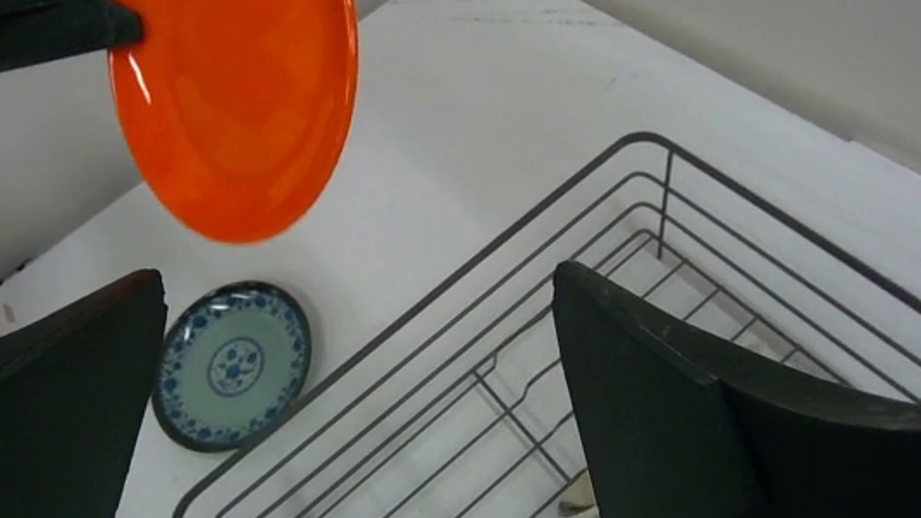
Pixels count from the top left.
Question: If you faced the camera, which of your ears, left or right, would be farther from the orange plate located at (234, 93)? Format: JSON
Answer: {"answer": "left"}

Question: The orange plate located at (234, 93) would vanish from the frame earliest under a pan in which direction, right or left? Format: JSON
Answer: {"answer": "right"}

